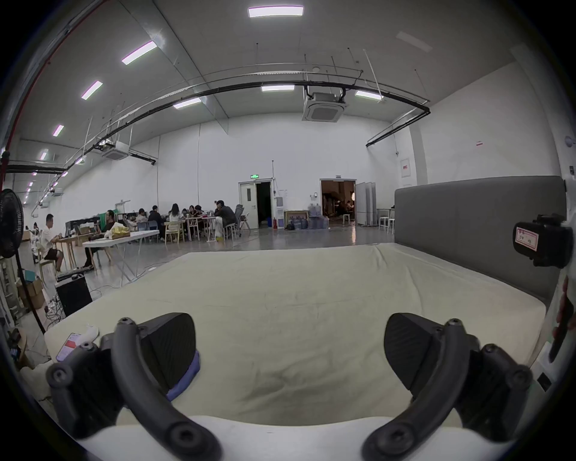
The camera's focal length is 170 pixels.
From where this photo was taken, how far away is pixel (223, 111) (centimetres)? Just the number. 547.0
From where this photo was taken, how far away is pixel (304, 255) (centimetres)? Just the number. 131.2
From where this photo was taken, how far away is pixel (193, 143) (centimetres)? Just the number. 585.5
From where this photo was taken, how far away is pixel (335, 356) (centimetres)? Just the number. 35.0
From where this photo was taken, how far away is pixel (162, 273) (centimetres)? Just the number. 92.0
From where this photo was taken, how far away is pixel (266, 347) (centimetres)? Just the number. 40.1
